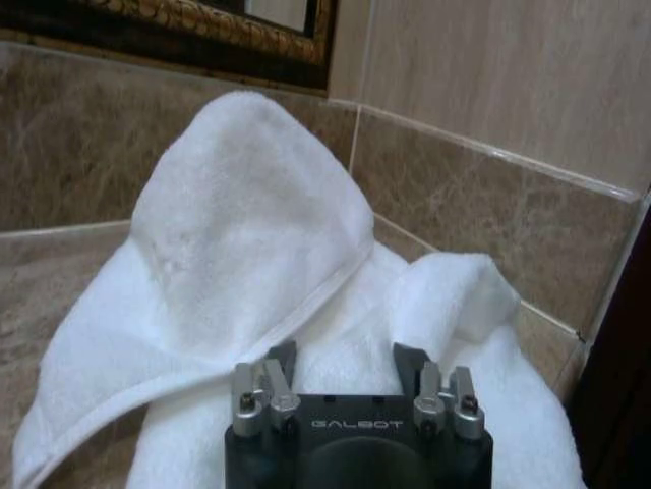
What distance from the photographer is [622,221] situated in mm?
307

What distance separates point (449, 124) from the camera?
1.377ft

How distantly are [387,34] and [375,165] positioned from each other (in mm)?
139

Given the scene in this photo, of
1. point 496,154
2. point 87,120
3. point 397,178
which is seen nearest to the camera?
point 87,120

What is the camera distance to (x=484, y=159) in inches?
15.15

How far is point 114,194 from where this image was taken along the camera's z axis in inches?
12.68

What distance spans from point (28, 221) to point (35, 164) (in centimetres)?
3.8

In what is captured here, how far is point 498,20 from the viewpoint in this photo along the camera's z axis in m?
0.373

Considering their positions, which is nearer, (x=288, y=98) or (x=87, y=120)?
(x=87, y=120)

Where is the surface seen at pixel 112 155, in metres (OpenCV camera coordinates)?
(-0.211, -0.066, 0.316)

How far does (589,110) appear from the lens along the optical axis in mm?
323

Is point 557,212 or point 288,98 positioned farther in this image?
point 288,98

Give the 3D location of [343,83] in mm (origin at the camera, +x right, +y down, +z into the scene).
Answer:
(17, -182, 491)

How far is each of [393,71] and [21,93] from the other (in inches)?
15.98

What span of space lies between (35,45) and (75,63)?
26mm

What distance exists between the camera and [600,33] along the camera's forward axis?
31.4cm

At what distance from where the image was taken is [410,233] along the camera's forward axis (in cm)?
45.5
